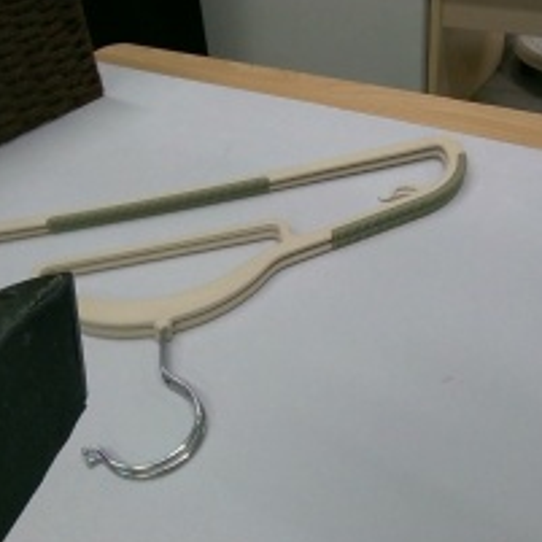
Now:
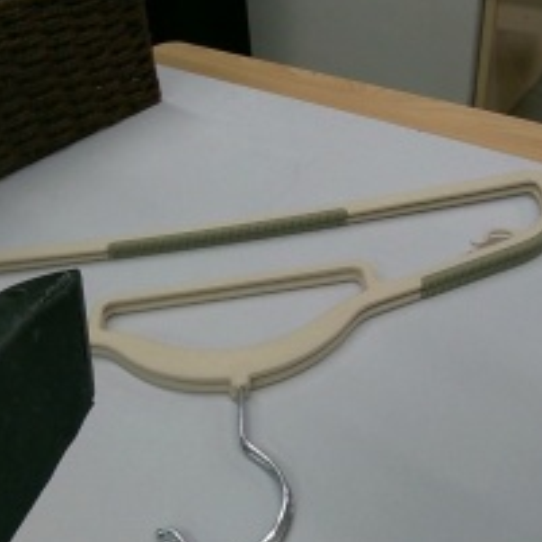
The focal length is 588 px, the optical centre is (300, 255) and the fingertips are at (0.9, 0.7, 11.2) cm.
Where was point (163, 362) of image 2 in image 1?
[94, 314]
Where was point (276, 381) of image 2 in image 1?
[197, 324]
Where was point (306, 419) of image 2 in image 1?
[221, 352]
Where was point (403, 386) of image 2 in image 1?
[310, 321]
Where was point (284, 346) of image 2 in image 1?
[204, 293]
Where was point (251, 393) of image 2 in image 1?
[173, 335]
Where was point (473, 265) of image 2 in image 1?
[378, 217]
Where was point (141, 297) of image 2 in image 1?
[76, 262]
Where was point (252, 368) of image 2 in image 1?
[173, 312]
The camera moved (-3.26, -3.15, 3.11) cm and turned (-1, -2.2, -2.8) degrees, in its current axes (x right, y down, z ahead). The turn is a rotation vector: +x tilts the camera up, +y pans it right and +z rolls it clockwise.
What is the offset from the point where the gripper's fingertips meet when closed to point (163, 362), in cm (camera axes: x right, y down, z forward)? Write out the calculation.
Match in image 1: (94, 314)
Lens distortion: small
Without the rotation = (94, 314) rotated by (1, 2.2, 2.8) degrees = (117, 294)
Shift in y = 294 - 362 = -68 px
Pixels from centre = 294 - 255 = 39 px
Depth = (focal length × move down - pixels from centre × move ahead) / shift = (588 × (-3.15) - 39 × 3.11) / (-68) = (-1852.2 - 121.29) / (-68) = -1973.49 / (-68) = 29.0 cm
Right of the camera = (x - centre x) × depth / focal length = (163 - 300) × 29.0 / 588 = -6.8 cm
Down from the camera = (y - centre y) × depth / focal length = (362 - 255) × 29.0 / 588 = 5.3 cm
Offset = (right, down, depth) - fingertips = (-6.8, 5.3, 29.0) - (0.9, 0.7, 11.2) = (-7.7, 4.6, 17.8) cm
Is that point where the fingertips would close? no
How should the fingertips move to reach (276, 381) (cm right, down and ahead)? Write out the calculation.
Match in image 1: (197, 324)
Lens distortion: small
Without the rotation = (197, 324) rotated by (1, 2.2, 2.8) degrees = (217, 309)
Shift in y = 309 - 381 = -72 px
Pixels from centre = 309 - 255 = 54 px
Depth = (focal length × move down - pixels from centre × move ahead) / shift = (588 × (-3.15) - 54 × 3.11) / (-72) = (-1852.2 - 167.94) / (-72) = -2020.14 / (-72) = 28.1 cm
Right of the camera = (x - centre x) × depth / focal length = (276 - 300) × 28.1 / 588 = -1.1 cm
Down from the camera = (y - centre y) × depth / focal length = (381 - 255) × 28.1 / 588 = 6.0 cm
Offset = (right, down, depth) - fingertips = (-1.1, 6.0, 28.1) - (0.9, 0.7, 11.2) = (-2.0, 5.3, 16.9) cm
Is that point where the fingertips would close? no
